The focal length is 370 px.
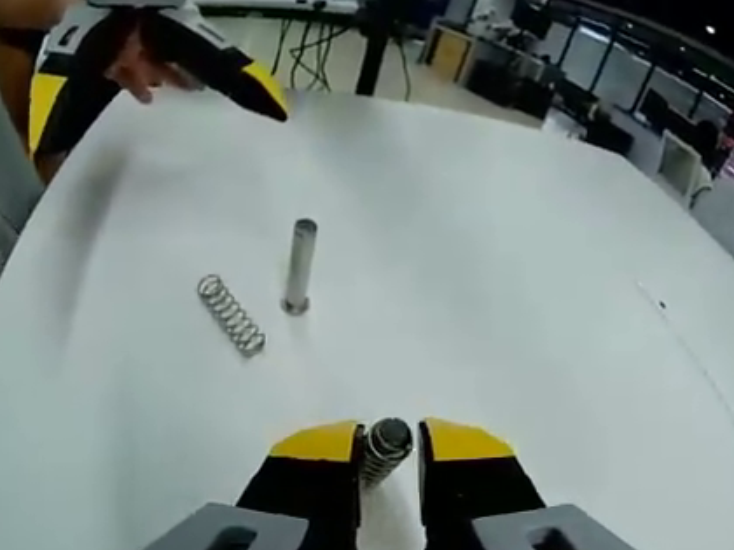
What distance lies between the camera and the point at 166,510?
0.113 meters

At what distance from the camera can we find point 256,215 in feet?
0.871

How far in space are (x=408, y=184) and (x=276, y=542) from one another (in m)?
0.338

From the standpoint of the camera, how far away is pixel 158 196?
0.256 m

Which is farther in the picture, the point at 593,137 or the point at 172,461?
the point at 593,137

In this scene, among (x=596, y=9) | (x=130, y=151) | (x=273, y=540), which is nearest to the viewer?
(x=273, y=540)

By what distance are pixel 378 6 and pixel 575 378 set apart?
23.89 inches

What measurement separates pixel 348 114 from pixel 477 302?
0.347m

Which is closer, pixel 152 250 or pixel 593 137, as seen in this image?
pixel 152 250

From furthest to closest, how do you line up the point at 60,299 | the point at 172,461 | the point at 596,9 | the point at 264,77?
the point at 596,9 → the point at 264,77 → the point at 60,299 → the point at 172,461

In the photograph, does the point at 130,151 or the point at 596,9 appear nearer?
the point at 130,151

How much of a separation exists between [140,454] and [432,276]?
21.2 cm

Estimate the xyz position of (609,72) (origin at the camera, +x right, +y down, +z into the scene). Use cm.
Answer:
(347.2, -290.8, 390.9)

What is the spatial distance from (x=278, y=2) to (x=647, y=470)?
0.576 m

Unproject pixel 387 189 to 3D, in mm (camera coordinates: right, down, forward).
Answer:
(19, -80, 339)

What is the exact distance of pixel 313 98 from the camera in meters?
0.503

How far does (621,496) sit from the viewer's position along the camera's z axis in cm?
15.0

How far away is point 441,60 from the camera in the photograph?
427.6 cm

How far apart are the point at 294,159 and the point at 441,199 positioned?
14.7 centimetres

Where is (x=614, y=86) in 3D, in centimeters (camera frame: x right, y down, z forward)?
(349.4, -266.4, 389.3)

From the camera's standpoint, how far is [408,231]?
11.61 inches

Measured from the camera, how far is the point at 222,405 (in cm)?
15.6

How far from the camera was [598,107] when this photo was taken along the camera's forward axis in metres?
3.837
